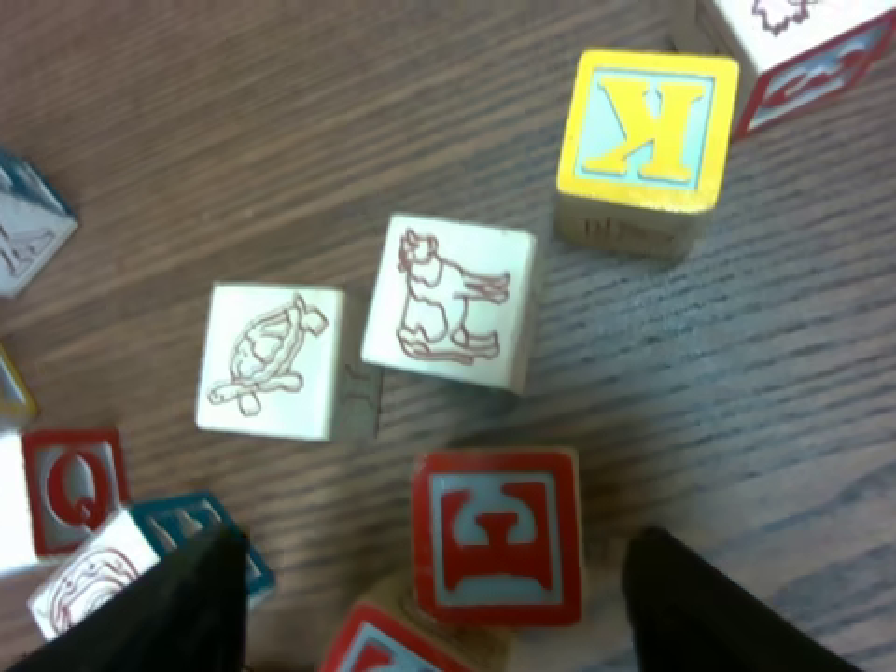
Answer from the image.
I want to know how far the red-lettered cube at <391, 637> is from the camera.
I'd estimate 4.2 inches.
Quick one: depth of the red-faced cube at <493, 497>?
The red-faced cube at <493, 497> sits about 4.2 inches away.
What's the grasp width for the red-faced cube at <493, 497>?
Approximately 1.2 inches.
